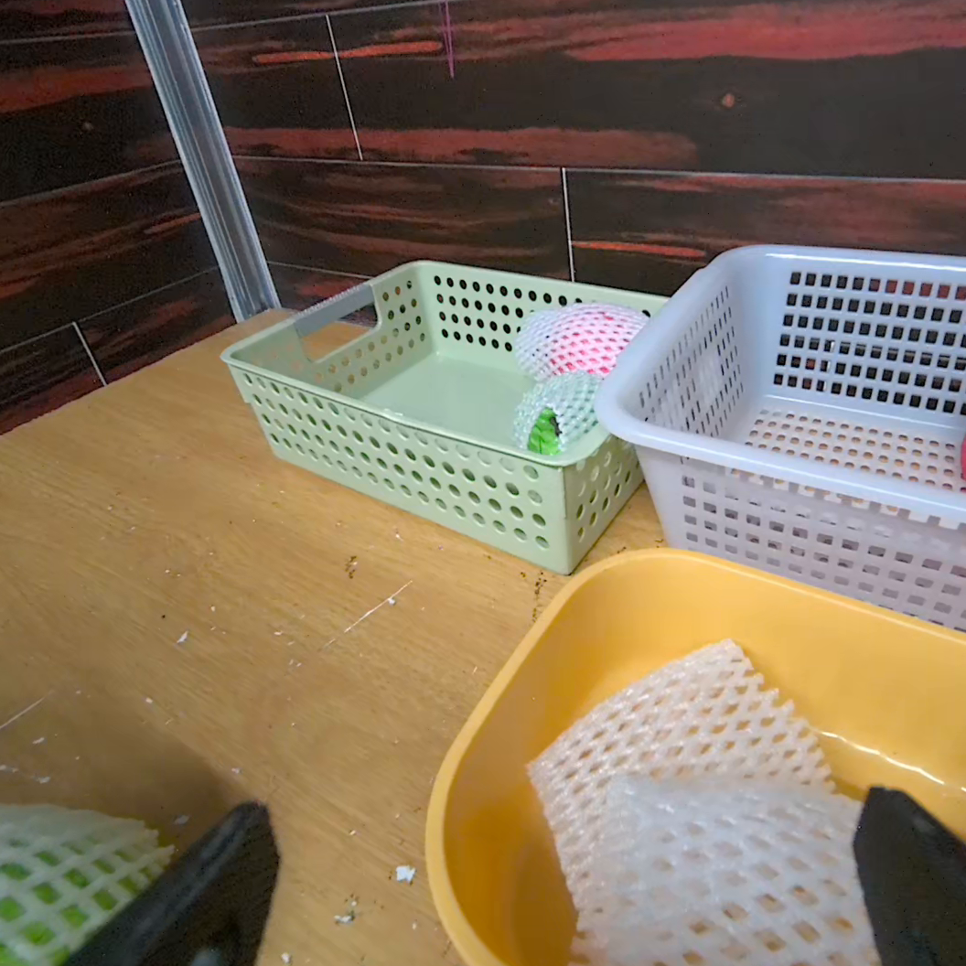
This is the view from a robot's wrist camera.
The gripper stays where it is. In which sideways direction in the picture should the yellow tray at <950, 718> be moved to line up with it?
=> Left.
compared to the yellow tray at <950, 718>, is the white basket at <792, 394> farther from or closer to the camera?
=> Farther.
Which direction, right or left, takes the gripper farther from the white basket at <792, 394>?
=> Left.
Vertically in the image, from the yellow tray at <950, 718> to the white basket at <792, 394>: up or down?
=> Up.
